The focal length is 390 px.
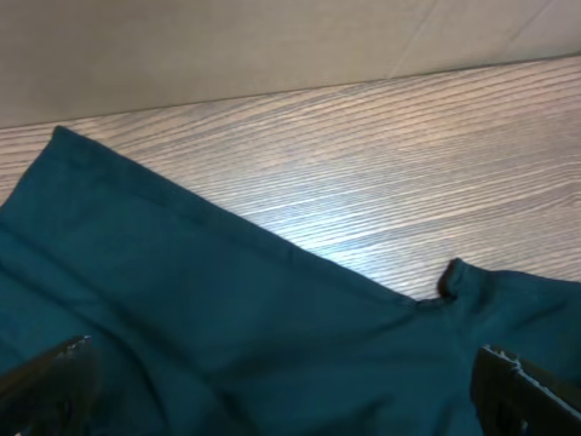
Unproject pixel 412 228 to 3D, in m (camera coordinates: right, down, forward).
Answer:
(0.117, 0.010, 0.379)

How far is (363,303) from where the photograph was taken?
349 millimetres

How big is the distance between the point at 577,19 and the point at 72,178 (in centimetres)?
53.3

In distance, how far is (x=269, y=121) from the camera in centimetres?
39.2

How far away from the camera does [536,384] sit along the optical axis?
0.073 meters

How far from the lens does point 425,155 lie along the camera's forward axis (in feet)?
1.332

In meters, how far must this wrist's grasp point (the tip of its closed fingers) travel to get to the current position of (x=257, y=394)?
0.243

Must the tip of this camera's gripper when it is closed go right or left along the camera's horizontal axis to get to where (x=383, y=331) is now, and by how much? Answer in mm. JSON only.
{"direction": "right", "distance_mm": 83}

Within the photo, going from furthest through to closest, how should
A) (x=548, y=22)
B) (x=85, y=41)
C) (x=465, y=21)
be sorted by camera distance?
(x=548, y=22) > (x=465, y=21) > (x=85, y=41)

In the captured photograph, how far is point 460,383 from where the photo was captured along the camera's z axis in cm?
33.8

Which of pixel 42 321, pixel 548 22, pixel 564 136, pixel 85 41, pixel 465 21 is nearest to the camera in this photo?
pixel 85 41

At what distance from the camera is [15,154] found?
34.6 centimetres

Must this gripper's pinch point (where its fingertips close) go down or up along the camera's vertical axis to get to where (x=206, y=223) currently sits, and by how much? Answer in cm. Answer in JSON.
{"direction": "up", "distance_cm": 2.9}

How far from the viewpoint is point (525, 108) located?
44.4 centimetres

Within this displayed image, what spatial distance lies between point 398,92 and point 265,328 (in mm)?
283

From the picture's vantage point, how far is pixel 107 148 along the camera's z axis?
0.358m

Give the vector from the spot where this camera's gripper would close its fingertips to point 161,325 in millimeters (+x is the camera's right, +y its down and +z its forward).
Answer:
(-104, 54, 225)

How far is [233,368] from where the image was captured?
0.317 m

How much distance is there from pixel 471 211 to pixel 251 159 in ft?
0.738

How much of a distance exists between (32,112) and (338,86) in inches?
11.37

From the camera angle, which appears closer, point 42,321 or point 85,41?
point 85,41

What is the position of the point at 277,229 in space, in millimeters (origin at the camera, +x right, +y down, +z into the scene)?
(-12, 11, 359)

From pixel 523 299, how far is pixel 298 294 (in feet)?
0.708

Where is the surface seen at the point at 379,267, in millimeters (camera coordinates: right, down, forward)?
(82, 45, 362)

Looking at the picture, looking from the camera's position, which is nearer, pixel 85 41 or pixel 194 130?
pixel 85 41

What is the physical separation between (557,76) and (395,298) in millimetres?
345
